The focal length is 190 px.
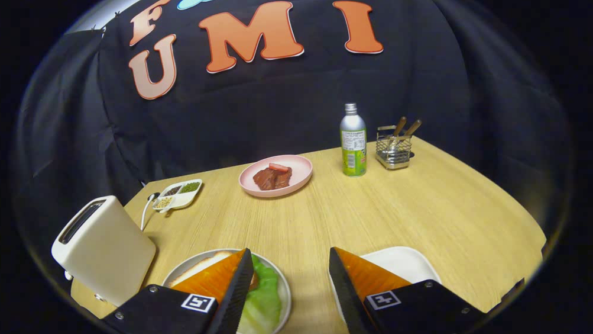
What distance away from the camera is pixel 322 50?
1.874 feet

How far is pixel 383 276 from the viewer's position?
92mm

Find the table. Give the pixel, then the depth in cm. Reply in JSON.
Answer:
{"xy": [379, 218], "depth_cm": 32.9}

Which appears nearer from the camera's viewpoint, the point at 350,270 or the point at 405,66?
the point at 350,270

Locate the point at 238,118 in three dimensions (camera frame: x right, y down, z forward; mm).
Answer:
(-223, -216, 708)

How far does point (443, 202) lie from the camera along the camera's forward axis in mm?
315

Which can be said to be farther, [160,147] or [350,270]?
[160,147]

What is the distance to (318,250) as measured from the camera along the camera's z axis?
0.281 m

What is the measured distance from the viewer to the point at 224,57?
57.6cm

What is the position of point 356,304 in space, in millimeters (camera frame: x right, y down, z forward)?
(30, 76, 67)

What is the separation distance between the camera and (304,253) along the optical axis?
28.0cm

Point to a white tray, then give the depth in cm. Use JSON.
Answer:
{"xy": [404, 262], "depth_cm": 21.4}

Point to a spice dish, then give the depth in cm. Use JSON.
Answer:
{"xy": [178, 195], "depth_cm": 49.2}

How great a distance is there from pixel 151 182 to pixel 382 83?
1047 mm

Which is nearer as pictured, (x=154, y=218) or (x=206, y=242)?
(x=206, y=242)

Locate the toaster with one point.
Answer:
(105, 250)

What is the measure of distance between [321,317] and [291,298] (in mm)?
52

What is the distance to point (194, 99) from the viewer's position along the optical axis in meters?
0.665

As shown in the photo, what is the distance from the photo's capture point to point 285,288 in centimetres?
19.7

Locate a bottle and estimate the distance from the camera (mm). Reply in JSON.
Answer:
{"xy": [353, 141], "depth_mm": 437}

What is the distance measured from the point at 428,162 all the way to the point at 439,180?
10.7cm

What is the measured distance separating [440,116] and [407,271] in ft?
2.553

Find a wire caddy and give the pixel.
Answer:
(394, 150)
